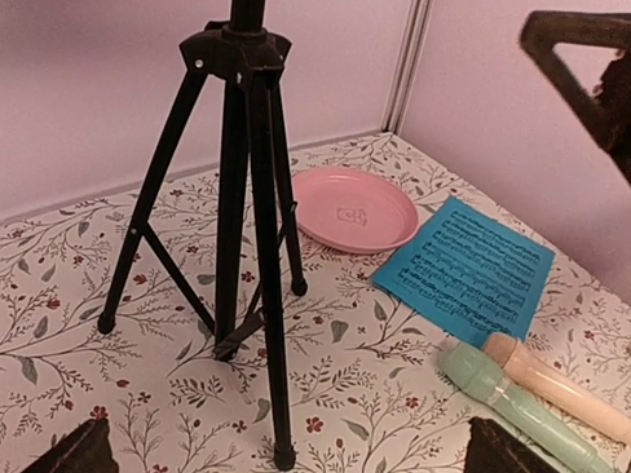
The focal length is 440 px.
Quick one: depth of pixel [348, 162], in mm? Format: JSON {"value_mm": 774}
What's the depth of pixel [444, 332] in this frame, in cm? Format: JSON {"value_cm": 49.8}
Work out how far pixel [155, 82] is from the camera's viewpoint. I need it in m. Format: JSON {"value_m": 0.566}
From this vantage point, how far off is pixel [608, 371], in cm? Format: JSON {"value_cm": 48.3}
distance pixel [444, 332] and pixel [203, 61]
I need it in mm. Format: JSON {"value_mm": 404}
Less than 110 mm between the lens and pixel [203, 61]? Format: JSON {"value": false}
